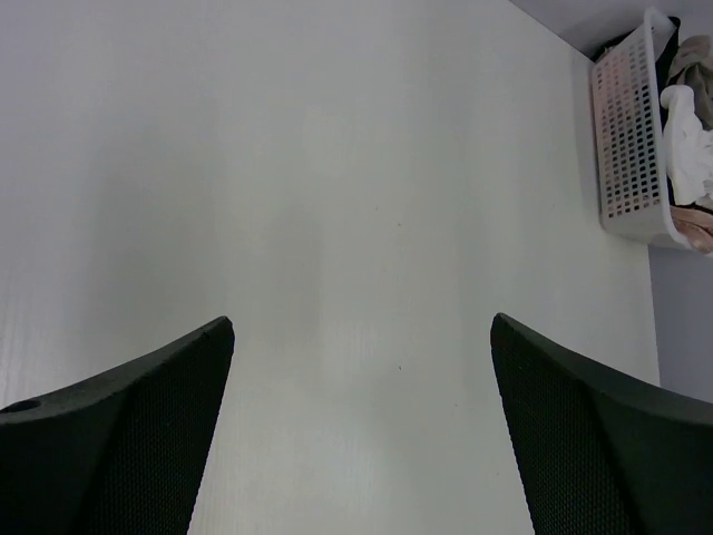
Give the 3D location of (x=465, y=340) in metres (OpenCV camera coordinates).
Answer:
(0.109, 0.076, 0.466)

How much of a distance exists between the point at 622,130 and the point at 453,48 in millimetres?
300

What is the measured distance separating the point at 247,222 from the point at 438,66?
307mm

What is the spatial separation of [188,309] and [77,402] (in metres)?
0.24

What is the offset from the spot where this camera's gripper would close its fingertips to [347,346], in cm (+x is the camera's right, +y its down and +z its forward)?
(-1.2, 4.8, 23.2)

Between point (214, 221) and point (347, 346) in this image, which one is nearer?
point (214, 221)

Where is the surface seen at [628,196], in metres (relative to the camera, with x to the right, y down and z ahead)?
(0.379, -0.104, 0.616)

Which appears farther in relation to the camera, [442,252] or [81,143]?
[442,252]

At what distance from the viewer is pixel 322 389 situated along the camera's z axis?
1.188 ft

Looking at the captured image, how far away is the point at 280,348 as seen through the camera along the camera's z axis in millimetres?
346

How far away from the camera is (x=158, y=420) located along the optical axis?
96 millimetres

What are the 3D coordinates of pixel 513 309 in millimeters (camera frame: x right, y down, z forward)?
(179, 47, 518)

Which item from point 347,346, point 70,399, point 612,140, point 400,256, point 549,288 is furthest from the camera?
point 612,140

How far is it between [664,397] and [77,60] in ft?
1.19

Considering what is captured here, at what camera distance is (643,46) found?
61.0 cm

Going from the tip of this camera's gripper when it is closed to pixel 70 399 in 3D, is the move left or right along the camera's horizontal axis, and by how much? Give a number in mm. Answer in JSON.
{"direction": "left", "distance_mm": 52}

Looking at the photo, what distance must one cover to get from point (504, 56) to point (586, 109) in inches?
8.01

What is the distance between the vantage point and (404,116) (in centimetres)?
45.8

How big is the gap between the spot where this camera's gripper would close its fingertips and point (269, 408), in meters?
0.22

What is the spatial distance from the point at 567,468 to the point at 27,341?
29.2cm

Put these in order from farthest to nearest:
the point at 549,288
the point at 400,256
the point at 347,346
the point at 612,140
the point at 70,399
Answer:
the point at 612,140 > the point at 549,288 > the point at 400,256 > the point at 347,346 > the point at 70,399

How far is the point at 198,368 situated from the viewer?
0.12 metres

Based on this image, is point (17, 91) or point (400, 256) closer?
point (17, 91)

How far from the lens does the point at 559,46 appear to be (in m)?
0.67

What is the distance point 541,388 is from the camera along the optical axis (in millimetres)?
105

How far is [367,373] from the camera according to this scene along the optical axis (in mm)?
389

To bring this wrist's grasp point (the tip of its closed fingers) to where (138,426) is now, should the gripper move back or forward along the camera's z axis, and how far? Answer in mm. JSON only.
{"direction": "back", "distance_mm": 61}
